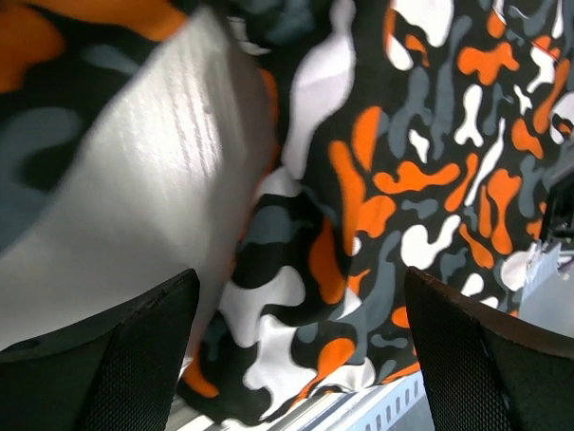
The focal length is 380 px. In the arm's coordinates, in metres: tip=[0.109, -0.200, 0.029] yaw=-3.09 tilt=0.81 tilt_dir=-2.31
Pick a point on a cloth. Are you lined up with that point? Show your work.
Cloth: at (424, 116)
Going straight down, the gripper lands at: (296, 273)
Offset right in the image ≈ 0.074 m
Offset up in the image ≈ 0.057 m
Image right, in the arm's axes = (cos(yaw), sin(yaw)) = (cos(-3.09), sin(-3.09)) = (-0.999, -0.052)
Image up, in the arm's axes = (-sin(yaw), cos(yaw)) = (0.052, -0.999)
Move = offset right * image right + offset up * image up = 0.074 * (-0.999, -0.052) + 0.057 * (0.052, -0.999) = (-0.071, -0.061) m
New position = tip + move = (0.109, -0.200) + (-0.071, -0.061) = (0.038, -0.261) m
Distance to move = sqrt((-0.071)^2 + (-0.061)^2) = 0.094 m
Lined up (within 0.02 m)? 0.094 >= 0.02, so no
